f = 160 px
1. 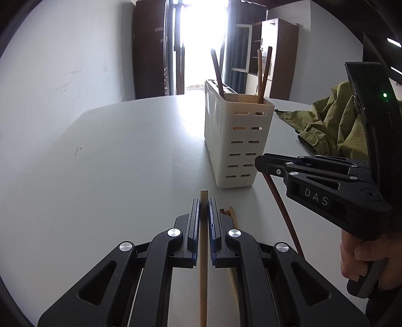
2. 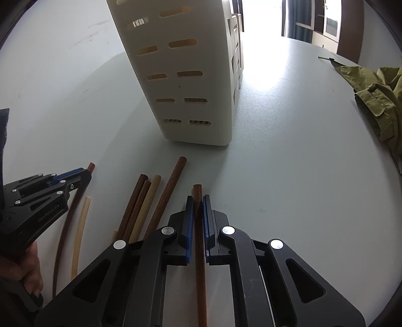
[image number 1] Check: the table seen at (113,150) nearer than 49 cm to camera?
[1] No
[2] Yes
[2]

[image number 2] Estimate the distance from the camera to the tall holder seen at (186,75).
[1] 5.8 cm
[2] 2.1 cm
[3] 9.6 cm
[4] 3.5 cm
[3]

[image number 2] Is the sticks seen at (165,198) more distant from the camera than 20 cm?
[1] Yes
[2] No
[2]

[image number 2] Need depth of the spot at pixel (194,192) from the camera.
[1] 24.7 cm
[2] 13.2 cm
[2]

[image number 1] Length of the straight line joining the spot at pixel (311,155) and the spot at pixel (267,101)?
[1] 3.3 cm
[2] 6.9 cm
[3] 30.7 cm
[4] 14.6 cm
[3]

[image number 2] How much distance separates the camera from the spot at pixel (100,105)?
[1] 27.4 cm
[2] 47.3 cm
[1]

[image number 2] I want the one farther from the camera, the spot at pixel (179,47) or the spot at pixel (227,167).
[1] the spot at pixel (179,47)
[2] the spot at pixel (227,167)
[2]

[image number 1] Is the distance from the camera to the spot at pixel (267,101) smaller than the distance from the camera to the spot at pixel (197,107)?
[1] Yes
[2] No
[1]

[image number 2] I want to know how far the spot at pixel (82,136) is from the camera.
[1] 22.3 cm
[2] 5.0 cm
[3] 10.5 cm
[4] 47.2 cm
[1]

